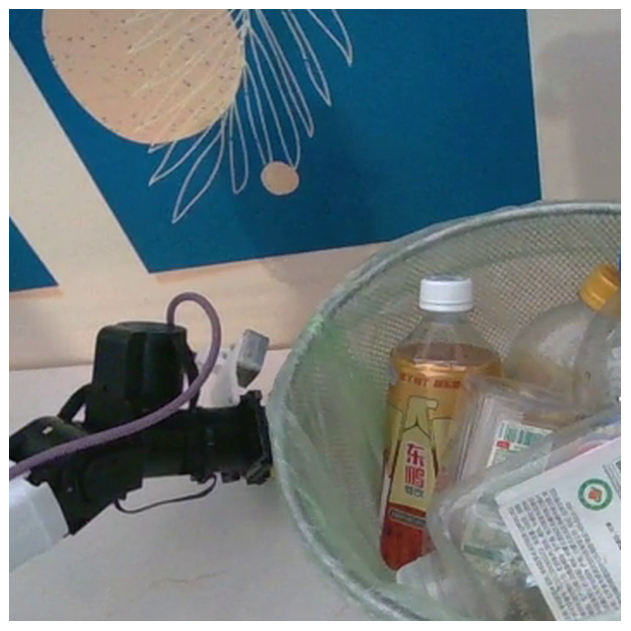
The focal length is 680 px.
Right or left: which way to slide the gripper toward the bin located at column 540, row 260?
Right
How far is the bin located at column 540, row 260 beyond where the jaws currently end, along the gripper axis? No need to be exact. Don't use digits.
Three hundred twenty-one millimetres
